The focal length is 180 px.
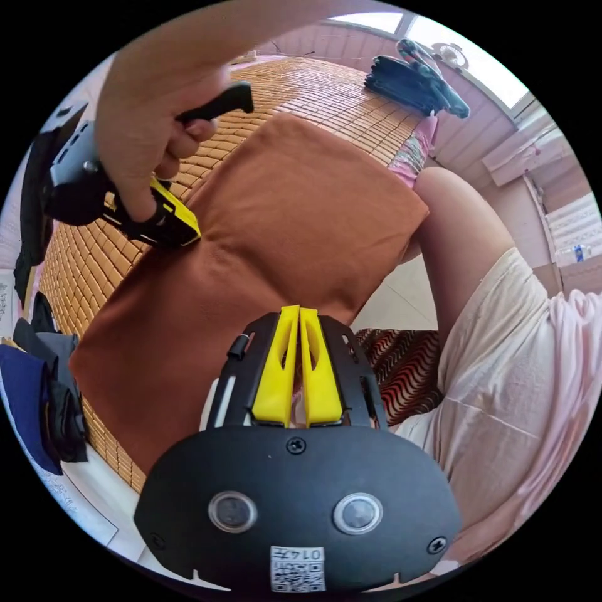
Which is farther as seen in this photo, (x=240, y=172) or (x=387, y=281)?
(x=387, y=281)

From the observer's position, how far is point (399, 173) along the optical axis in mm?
333

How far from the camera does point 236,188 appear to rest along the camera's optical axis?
0.777ft

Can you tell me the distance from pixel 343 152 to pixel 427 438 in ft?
1.813

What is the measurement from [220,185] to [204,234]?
96 millimetres

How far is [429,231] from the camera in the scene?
13.30 inches

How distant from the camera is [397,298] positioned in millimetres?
1069

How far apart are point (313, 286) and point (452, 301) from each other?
0.301 m

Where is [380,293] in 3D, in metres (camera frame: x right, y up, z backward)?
(0.495, 0.090, -1.050)

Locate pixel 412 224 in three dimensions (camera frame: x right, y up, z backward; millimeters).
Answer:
(194, 146, -256)

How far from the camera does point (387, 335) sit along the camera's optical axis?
671 millimetres

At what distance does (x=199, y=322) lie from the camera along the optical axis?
0.685 feet

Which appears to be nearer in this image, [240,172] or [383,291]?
[240,172]

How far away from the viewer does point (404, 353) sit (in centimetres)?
49.2

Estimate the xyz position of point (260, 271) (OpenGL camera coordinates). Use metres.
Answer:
(-0.056, 0.047, -0.228)

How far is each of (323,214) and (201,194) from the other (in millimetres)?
206

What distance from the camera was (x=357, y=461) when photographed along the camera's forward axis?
0.136 ft

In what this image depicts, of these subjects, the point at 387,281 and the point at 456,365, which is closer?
the point at 456,365

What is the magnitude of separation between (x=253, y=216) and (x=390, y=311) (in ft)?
3.463

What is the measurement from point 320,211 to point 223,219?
14.6 centimetres

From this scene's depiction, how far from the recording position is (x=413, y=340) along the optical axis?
49.6 cm
